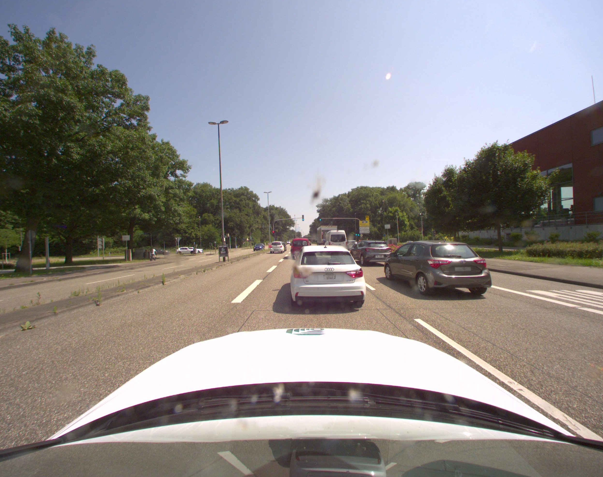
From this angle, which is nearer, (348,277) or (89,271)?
(348,277)

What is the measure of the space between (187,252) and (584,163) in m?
60.3

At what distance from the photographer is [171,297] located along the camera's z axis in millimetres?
6589

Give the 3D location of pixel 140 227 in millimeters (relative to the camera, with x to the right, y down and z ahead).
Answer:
(-23991, -1665, 35038)

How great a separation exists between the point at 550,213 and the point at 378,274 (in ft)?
87.5

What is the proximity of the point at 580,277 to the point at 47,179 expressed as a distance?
91.5ft

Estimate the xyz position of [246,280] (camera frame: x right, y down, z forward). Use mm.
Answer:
(-2165, 1633, 9145)

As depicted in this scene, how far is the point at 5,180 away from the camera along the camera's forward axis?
13.7m

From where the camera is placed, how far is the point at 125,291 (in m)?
6.73

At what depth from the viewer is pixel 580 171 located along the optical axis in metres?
21.5

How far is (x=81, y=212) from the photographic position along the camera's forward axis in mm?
17307

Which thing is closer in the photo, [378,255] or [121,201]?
[378,255]

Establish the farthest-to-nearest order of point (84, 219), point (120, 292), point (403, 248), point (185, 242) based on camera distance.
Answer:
point (185, 242) > point (84, 219) > point (403, 248) > point (120, 292)

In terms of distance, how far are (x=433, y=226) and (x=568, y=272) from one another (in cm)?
1684

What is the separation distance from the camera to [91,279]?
1325 centimetres

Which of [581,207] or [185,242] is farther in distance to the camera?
[185,242]

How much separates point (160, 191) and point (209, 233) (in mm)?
59058

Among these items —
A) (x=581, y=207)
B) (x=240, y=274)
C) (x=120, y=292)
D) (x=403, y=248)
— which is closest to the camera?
(x=120, y=292)

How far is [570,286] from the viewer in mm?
7317

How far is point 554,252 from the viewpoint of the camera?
1267cm

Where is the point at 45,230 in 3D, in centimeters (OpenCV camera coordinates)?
(-2681, -85, 2460)

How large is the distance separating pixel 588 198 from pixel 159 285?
1324 inches

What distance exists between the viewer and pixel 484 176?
16483 mm
